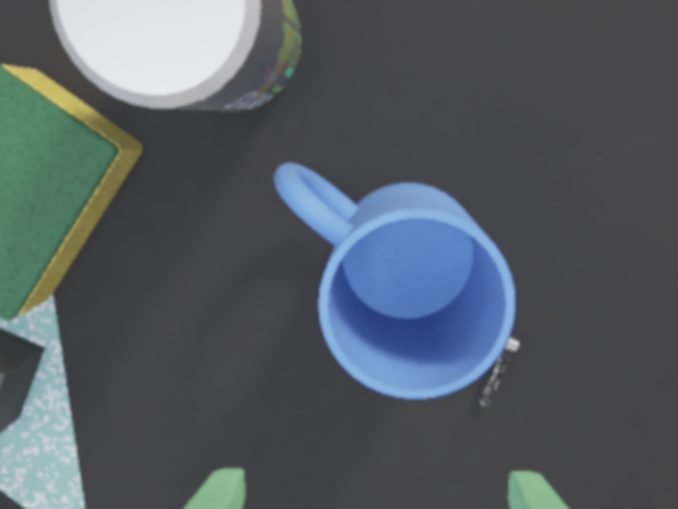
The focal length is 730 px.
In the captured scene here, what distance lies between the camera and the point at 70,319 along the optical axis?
0.38 meters

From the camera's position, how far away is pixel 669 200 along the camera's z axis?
350 mm

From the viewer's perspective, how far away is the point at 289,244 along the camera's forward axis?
0.36m

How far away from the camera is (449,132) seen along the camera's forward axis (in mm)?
350

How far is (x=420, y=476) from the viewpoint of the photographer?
15.10 inches

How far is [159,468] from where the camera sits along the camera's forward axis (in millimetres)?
391

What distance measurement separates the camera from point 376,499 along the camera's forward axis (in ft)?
1.27
